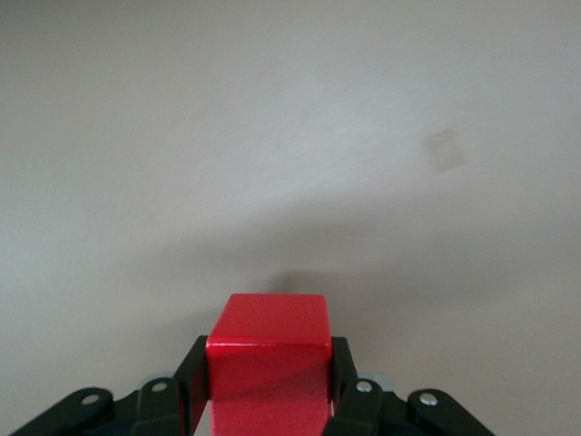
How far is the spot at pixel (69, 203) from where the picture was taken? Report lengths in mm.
267 mm
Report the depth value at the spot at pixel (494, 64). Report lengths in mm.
250 mm
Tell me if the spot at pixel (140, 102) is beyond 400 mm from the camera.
No
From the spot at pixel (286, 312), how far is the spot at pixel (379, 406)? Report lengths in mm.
64 mm
